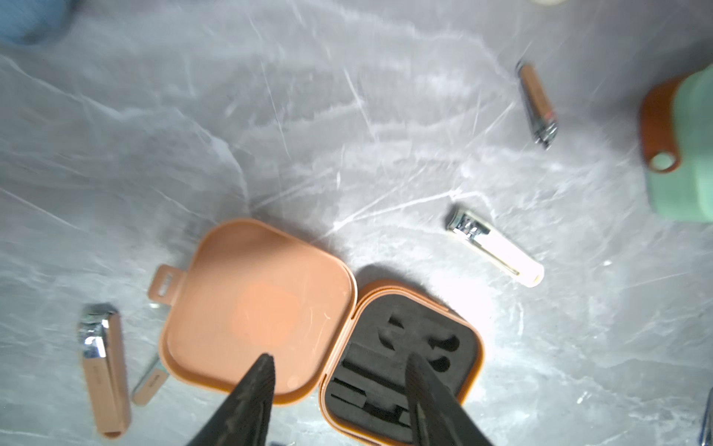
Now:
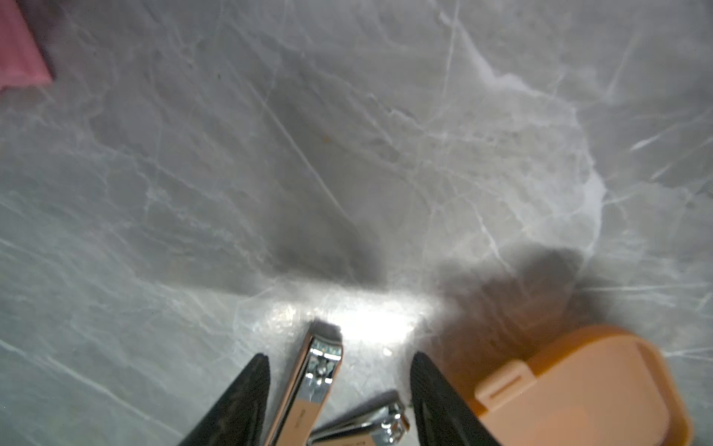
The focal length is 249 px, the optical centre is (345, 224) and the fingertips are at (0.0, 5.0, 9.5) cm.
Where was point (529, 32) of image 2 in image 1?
[126, 83]
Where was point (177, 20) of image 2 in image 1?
out of view
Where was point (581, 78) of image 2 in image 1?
[171, 93]
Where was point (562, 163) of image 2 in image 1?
[190, 140]
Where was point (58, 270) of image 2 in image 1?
out of view
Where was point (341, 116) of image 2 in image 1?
[40, 172]
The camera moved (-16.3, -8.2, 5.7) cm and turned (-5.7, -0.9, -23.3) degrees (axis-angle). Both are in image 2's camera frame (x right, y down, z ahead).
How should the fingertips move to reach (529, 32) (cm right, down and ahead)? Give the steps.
Same point in image 1: (126, 83)
Lens distortion: small
Without the rotation = (126, 83) rotated by (5.7, 0.9, 23.3) degrees = (199, -31)
Disparity in x = 199 - 529 = -330 px
Pixels from centre = 199 - 345 = -146 px
Depth = (focal length * move right - pixels from centre * move ahead) / disparity = (249 * (-16.3) - (-146) * 5.7) / (-330) = (-4058.7 - (-832.2)) / (-330) = -3226.5 / (-330) = 9.8 cm
Right of the camera: about 7.3 cm
Down from the camera: about -7.1 cm
From the fingertips = (right, down, depth) - fingertips = (7.3, -7.1, 9.8) - (0.0, 5.0, 9.5) = (7.3, -12.1, 0.3) cm
If I closed now, would that point be between the fingertips? no
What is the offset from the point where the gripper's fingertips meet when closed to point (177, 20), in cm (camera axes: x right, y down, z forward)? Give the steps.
Same point in image 1: out of view, so can't triangulate
Depth: about 9.4 cm
Right of the camera: about -6.3 cm
Down from the camera: about -7.2 cm
From the fingertips = (right, down, depth) - fingertips = (-6.3, -7.2, 9.4) - (0.0, 5.0, 9.5) = (-6.3, -12.2, -0.1) cm
If I closed now, would that point be between the fingertips? no
